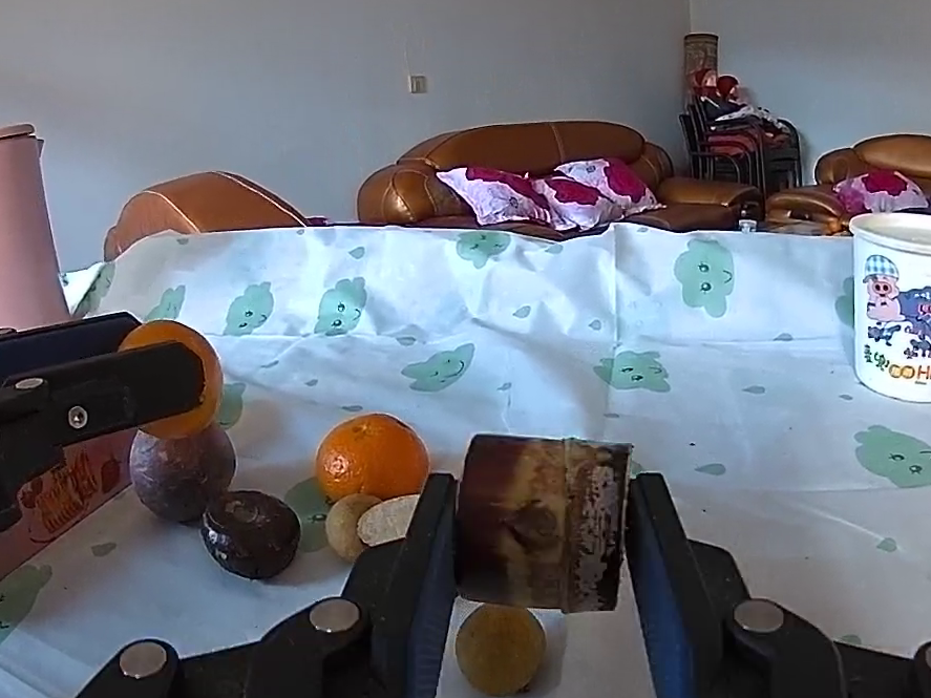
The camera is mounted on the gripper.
> If the purple fruit @ 177,477 were picked up and set down at the similar brown cylindrical chunk @ 540,505, which way would it have moved across the image: left or right?
right
> In which direction, left or right, would the white printed mug @ 925,273 need to slide to be horizontally centred in this wrist-camera image?
left
> Please state whether the white printed mug @ 925,273 is down or up from the purple fruit @ 177,477 in the image frame.
up
> Versus the white printed mug @ 925,273, is the similar brown cylindrical chunk @ 540,505 closer or farther in camera depth?
closer
> Taking the similar brown cylindrical chunk @ 540,505 as the reference, is the purple fruit @ 177,477 farther or closer from the camera's point of view?
farther
